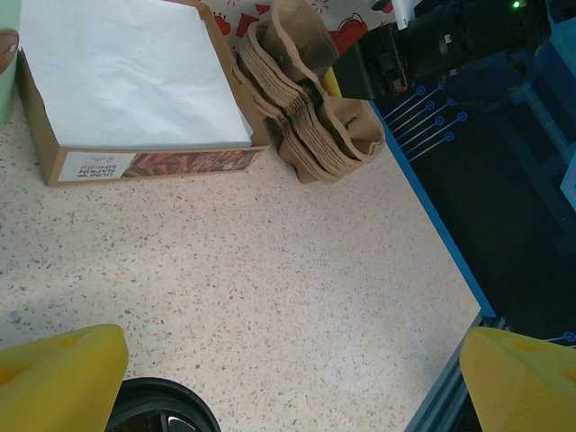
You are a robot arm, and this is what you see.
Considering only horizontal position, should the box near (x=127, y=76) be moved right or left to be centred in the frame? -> right
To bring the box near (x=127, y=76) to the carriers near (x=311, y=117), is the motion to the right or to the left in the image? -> right
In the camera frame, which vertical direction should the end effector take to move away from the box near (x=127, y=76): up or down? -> down
